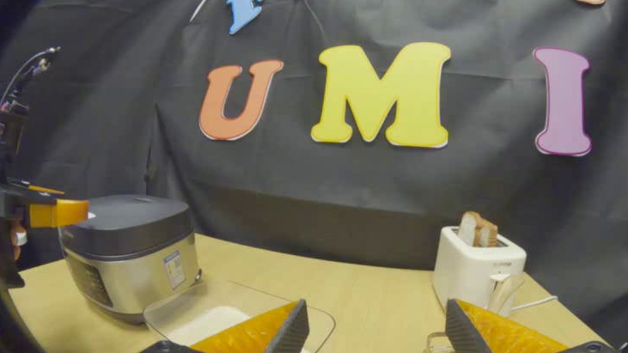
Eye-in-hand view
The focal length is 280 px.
closer: the table seen at (371, 306) or the wall seen at (431, 193): The table
greater camera distance (the spot at (259, 82), the spot at (472, 52)): The spot at (259, 82)
depth to the toaster seen at (476, 271): 34 centimeters
the rice dish seen at (233, 316) range from camera: 41 centimeters
farther item, the spot at (319, 136) vs the spot at (454, 157): The spot at (319, 136)
